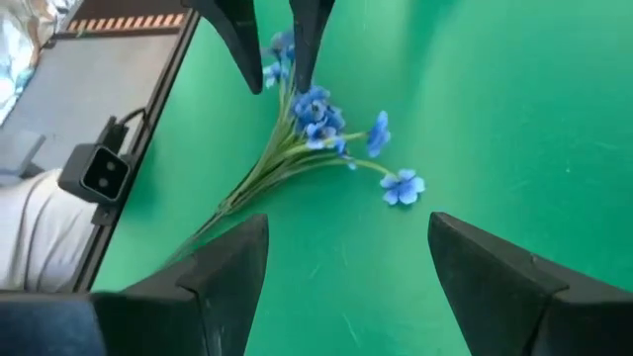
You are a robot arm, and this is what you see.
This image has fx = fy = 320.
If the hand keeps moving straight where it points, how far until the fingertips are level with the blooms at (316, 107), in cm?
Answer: 20.7 cm
